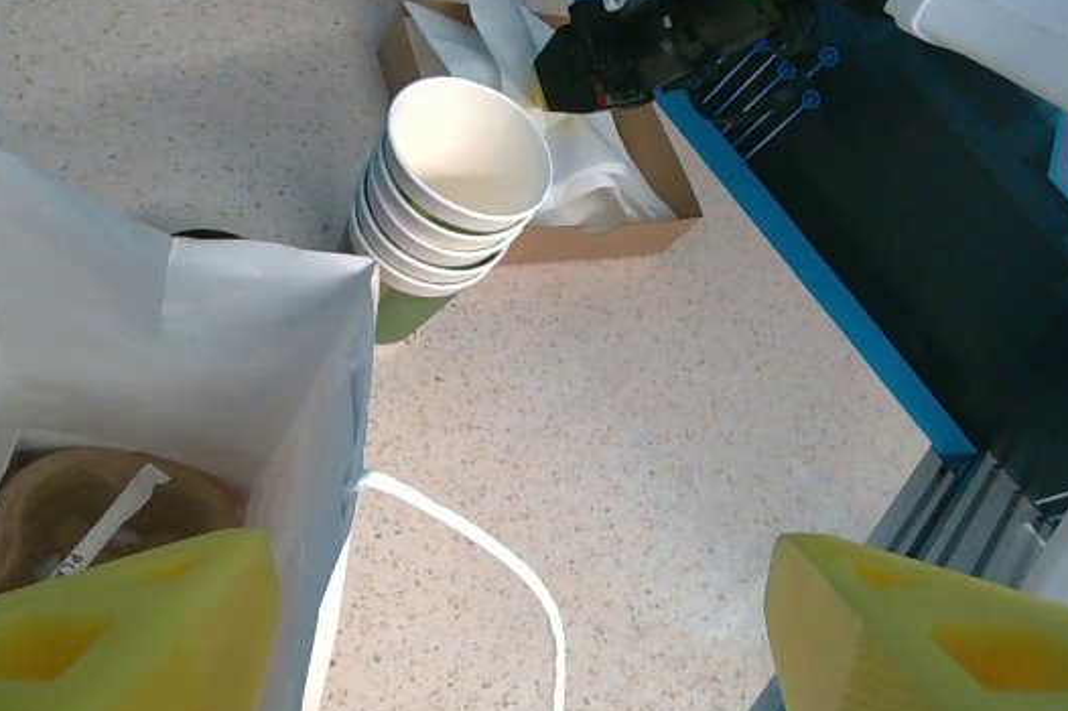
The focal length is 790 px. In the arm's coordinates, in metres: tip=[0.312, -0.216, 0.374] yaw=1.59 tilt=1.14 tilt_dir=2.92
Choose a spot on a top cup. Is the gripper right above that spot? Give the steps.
Top cup: at (465, 155)
Where the gripper would land: (307, 681)
Error right in the image ≈ 0.071 m
Error up in the image ≈ 0.274 m
Image right, in the arm's axes = (cos(yaw), sin(yaw)) = (cos(1.59), sin(1.59)) = (-0.019, 1.000)
Image up, in the arm's axes = (-sin(yaw), cos(yaw)) = (-1.000, -0.019)
Move = error right × image right + error up × image up = 0.071 × (-0.019, 1.000) + 0.274 × (-1.000, -0.019) = (-0.275, 0.066) m
New position = tip + move = (0.312, -0.216) + (-0.275, 0.066) = (0.037, -0.150) m
Length of the move = √((-0.275)² + 0.066²) = 0.283 m
Lined up (within 0.02 m)? 0.283 ≥ 0.02, so no
